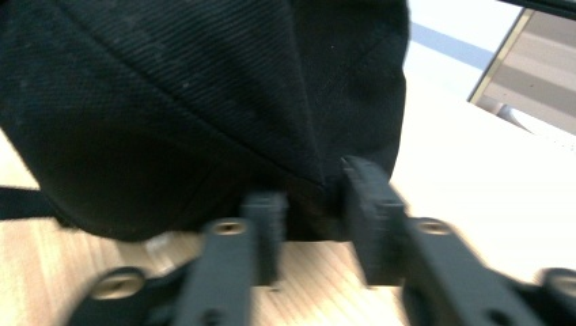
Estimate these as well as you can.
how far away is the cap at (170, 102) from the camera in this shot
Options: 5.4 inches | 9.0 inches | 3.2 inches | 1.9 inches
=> 3.2 inches
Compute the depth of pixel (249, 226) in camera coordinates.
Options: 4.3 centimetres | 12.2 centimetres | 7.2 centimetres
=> 7.2 centimetres
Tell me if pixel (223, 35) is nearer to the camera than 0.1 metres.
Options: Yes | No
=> Yes
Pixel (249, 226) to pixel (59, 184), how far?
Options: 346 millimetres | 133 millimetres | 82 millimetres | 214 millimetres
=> 82 millimetres
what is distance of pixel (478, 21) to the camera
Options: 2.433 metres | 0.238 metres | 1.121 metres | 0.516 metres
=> 1.121 metres
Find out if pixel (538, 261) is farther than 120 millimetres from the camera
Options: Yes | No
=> Yes
